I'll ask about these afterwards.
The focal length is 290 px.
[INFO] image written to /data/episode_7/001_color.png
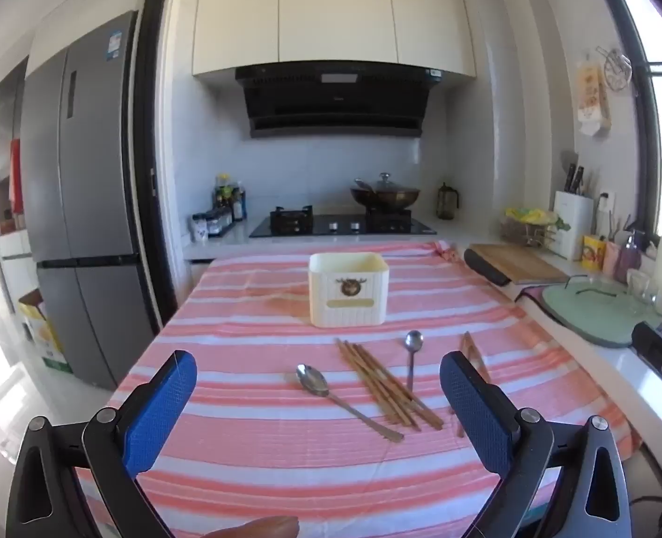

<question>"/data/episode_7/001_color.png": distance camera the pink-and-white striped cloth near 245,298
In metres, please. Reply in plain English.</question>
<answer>The camera is 0.711 metres from the pink-and-white striped cloth near 245,298.</answer>
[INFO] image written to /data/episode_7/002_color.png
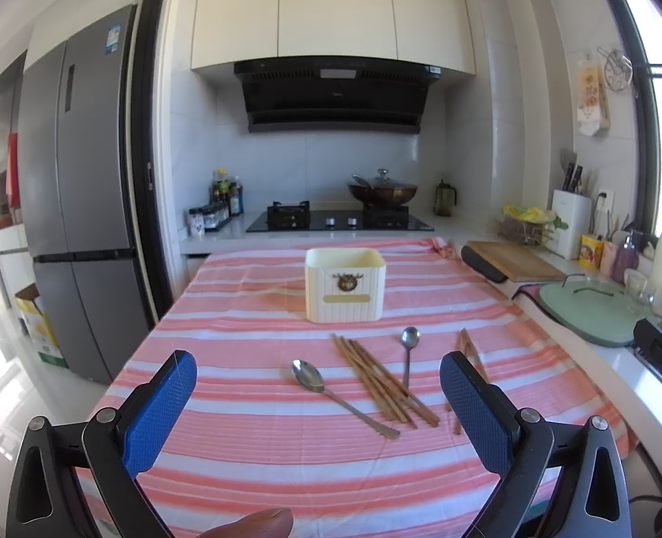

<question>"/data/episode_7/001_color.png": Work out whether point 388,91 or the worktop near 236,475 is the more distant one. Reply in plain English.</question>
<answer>Point 388,91.</answer>
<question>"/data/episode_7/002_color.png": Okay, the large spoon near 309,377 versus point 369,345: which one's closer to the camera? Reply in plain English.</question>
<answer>The large spoon near 309,377 is closer.</answer>
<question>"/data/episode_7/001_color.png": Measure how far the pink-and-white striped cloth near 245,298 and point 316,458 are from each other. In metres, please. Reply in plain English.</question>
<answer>Somewhere around 0.486 metres.</answer>
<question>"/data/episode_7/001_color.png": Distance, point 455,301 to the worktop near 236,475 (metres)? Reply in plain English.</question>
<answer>Estimated: 0.615 metres.</answer>
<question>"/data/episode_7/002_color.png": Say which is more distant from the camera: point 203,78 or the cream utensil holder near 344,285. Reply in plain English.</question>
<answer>Point 203,78 sits farther back.</answer>
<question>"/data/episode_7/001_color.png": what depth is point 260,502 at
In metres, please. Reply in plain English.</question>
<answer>Around 0.231 metres.</answer>
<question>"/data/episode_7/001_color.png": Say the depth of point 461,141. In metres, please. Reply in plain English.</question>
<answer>Its depth is about 1.245 metres.</answer>
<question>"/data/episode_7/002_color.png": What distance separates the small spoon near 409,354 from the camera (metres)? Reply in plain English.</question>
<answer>Depth: 0.488 metres.</answer>
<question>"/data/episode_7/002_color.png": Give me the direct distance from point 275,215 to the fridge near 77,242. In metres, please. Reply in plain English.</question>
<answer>They're about 0.911 metres apart.</answer>
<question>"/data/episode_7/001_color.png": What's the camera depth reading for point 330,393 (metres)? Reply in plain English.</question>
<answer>About 0.413 metres.</answer>
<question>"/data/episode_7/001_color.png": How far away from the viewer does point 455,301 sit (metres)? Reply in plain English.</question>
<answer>It's roughly 0.679 metres from the lens.</answer>
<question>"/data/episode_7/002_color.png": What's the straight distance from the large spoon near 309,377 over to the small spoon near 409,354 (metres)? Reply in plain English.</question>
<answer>Estimated: 0.187 metres.</answer>
